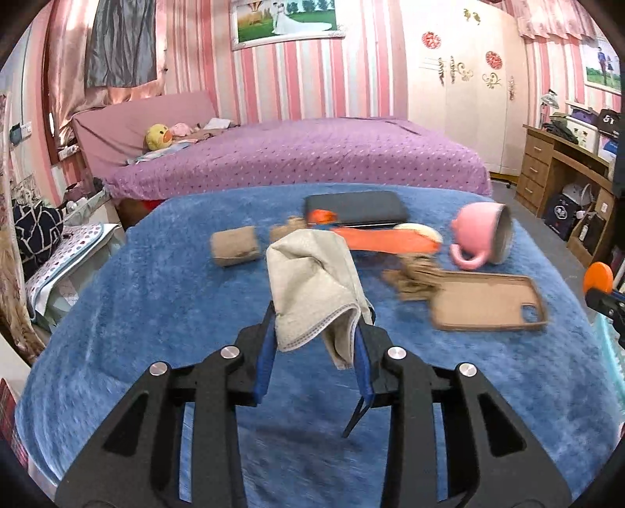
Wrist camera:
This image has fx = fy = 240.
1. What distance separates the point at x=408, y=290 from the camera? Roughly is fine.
Along the camera's viewing axis, the point at x=408, y=290 is 218 millimeters out.
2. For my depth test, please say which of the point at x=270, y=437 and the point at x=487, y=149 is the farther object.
Comparing the point at x=487, y=149 and the point at x=270, y=437, the more distant object is the point at x=487, y=149.
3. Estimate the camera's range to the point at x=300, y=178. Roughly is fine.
The camera's distance to the point at x=300, y=178 comes out to 964 millimeters.
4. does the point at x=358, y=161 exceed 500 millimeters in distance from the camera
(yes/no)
yes
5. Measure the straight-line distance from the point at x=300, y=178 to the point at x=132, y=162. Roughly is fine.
Measured point to point, the point at x=300, y=178 and the point at x=132, y=162 are 1308 millimeters apart.
